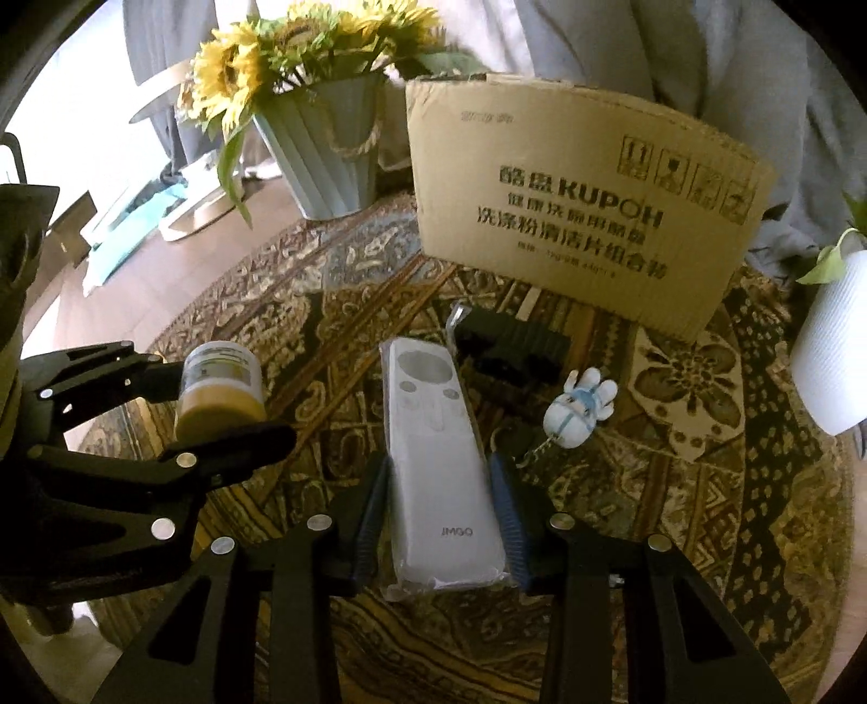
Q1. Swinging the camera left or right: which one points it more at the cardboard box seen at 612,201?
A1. right

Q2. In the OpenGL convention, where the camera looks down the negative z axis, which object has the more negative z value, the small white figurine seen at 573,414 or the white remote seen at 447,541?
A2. the small white figurine

